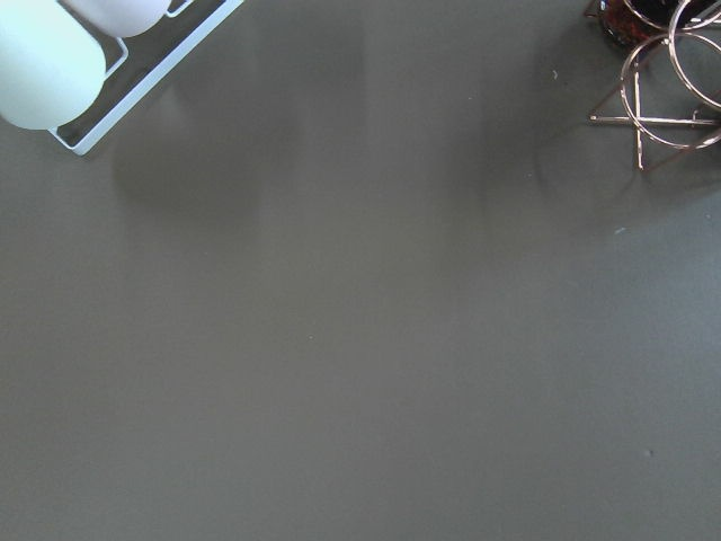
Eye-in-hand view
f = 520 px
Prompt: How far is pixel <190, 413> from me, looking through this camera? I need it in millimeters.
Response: 411 mm or so.

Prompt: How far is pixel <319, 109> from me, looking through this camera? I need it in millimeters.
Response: The depth is 460 mm.

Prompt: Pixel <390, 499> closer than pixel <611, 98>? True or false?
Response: True.

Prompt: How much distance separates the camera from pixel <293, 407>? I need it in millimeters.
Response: Its depth is about 413 mm.

